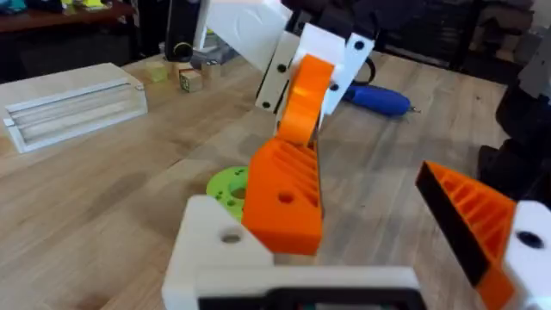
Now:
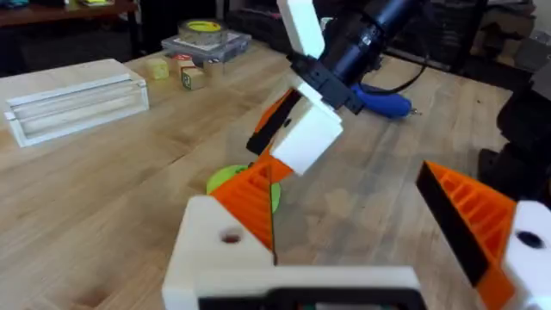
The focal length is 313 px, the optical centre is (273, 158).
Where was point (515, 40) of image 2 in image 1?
[514, 35]
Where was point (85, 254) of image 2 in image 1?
[86, 259]
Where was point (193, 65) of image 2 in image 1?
[191, 68]
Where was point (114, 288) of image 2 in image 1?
[114, 292]
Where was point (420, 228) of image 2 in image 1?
[421, 227]
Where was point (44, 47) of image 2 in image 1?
[43, 52]
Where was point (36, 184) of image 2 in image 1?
[36, 190]
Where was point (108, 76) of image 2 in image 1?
[106, 80]
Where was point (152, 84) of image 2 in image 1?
[150, 87]
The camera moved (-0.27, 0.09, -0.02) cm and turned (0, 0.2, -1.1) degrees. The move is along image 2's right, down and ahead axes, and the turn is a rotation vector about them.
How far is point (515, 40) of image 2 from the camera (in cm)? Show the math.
Match in image 1: (514, 35)
Lens distortion: small
With the camera's turn undone = (514, 35) rotated by (0, -0.2, 1.1) degrees = (515, 40)
Shift in x = 515 - 515 = 0 px, too small to triangulate
Depth: about 172.0 cm
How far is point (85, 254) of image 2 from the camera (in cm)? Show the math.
Match in image 1: (86, 259)
Lens distortion: small
With the camera's turn undone = (86, 259) rotated by (0, -0.2, 1.1) degrees = (83, 256)
Shift in x = 83 - 85 = -2 px, too small to triangulate
Depth: about 30.4 cm
